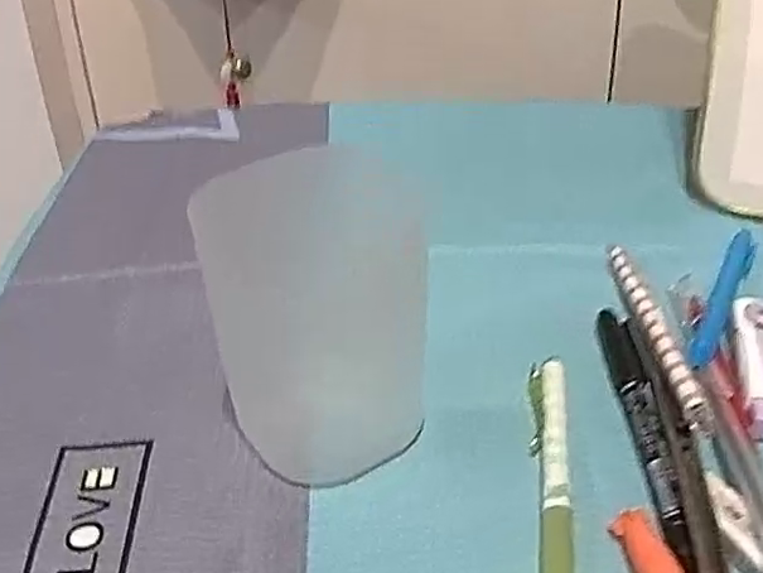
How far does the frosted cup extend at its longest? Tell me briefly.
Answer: It measures roughly 11.2 centimetres.
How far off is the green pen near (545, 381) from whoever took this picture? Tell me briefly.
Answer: Roughly 29.6 centimetres from the viewpoint.
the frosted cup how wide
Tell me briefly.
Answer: Around 6.8 centimetres across.
